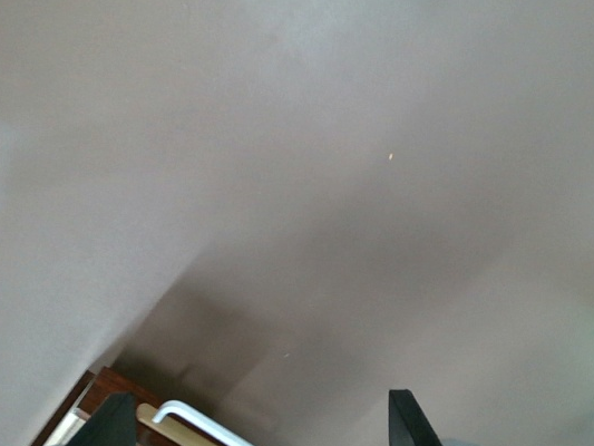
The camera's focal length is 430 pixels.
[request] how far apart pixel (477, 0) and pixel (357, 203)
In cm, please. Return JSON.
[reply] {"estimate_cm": 26.9}
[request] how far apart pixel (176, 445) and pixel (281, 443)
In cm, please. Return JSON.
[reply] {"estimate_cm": 25.1}
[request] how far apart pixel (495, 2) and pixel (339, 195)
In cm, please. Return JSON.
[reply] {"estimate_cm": 28.3}
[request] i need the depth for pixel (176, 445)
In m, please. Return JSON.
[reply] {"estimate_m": 0.471}
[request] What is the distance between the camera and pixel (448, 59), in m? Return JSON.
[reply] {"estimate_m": 0.519}
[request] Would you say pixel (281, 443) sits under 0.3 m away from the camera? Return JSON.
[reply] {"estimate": false}
